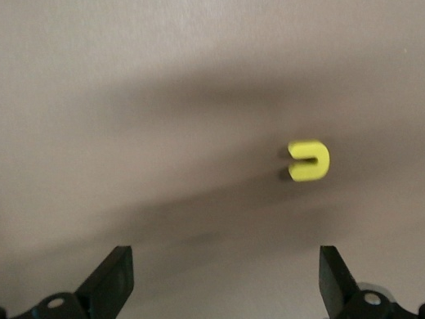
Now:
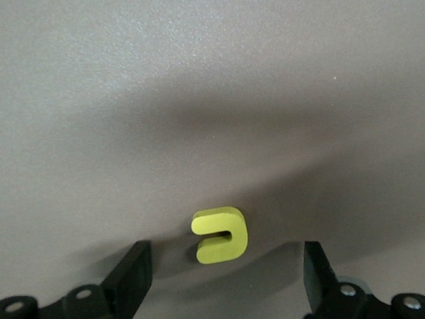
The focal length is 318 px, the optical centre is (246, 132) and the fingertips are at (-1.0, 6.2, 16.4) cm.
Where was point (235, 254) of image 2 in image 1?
[319, 176]
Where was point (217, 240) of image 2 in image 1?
[305, 164]
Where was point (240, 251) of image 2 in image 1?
[322, 174]
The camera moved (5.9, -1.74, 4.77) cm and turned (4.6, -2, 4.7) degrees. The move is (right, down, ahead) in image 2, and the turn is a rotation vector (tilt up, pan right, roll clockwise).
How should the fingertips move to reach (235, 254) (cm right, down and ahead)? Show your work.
In image 1: (319, 176)
Lens distortion: small
With the camera's turn undone = (319, 176) rotated by (-4.6, 2, -4.7) degrees = (336, 196)
Parallax in x = 336 - 235 = 101 px
Pixels from centre = 336 - 246 = 90 px
Depth = (focal length · move right - pixels from centre · move ahead) / parallax = (318 · 5.9 - 90 · 4.77) / 101 = (1876.2 - 429.3) / 101 = 1446.9 / 101 = 14.3 cm
Right of the camera = (x - centre x) · depth / focal length = (235 - 246) · 14.3 / 318 = -0.5 cm
Down from the camera = (y - centre y) · depth / focal length = (254 - 132) · 14.3 / 318 = 5.5 cm
Offset = (right, down, depth) - fingertips = (-0.5, 5.5, 14.3) - (-1.0, 6.2, 16.4) = (0.5, -0.7, -2.1) cm
Between the fingers? yes
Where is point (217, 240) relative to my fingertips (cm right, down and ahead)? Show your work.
In image 1: (305, 164)
Lens distortion: small
With the camera's turn undone = (305, 164) rotated by (-4.6, 2, -4.7) degrees = (321, 185)
Parallax in x = 321 - 217 = 104 px
Pixels from centre = 321 - 246 = 75 px
Depth = (focal length · move right - pixels from centre · move ahead) / parallax = (318 · 5.9 - 75 · 4.77) / 104 = (1876.2 - 357.75) / 104 = 1518.45 / 104 = 14.6 cm
Right of the camera = (x - centre x) · depth / focal length = (217 - 246) · 14.6 / 318 = -1.3 cm
Down from the camera = (y - centre y) · depth / focal length = (240 - 132) · 14.6 / 318 = 5.0 cm
Offset = (right, down, depth) - fingertips = (-1.3, 5.0, 14.6) - (-1.0, 6.2, 16.4) = (-0.3, -1.2, -1.8) cm
Between the fingers? maybe
